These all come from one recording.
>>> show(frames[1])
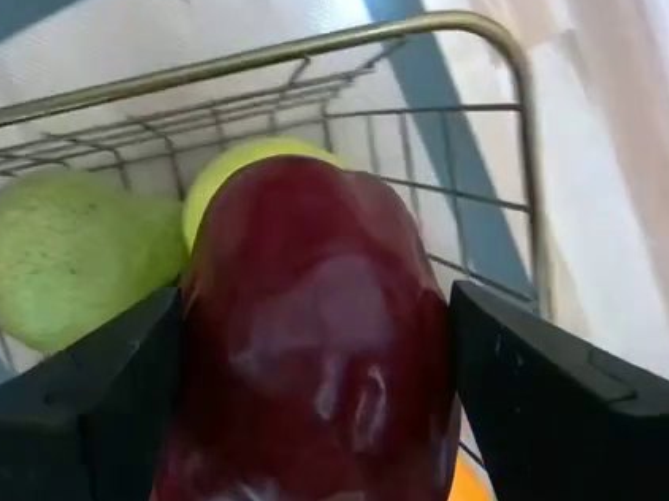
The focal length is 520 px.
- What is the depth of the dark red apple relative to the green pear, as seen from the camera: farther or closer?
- closer
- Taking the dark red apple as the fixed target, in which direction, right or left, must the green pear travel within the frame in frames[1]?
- right
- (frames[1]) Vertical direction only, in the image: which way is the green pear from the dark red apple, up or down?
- up
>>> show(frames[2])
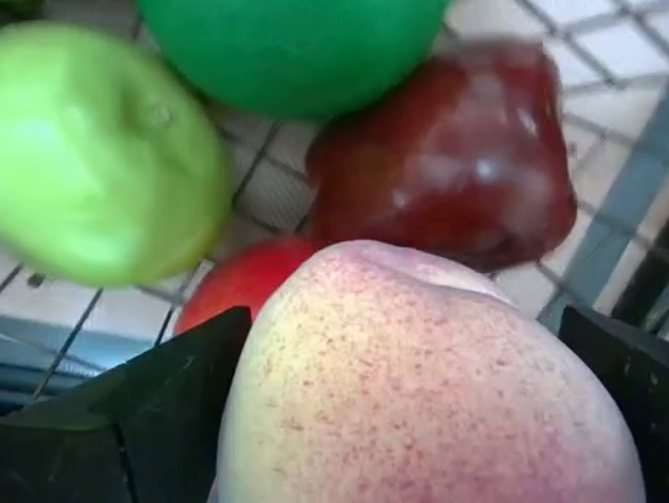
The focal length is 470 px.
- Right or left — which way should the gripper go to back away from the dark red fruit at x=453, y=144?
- left
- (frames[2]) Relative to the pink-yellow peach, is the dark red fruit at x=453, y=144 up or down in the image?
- up
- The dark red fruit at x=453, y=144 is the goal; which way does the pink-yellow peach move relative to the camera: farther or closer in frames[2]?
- farther
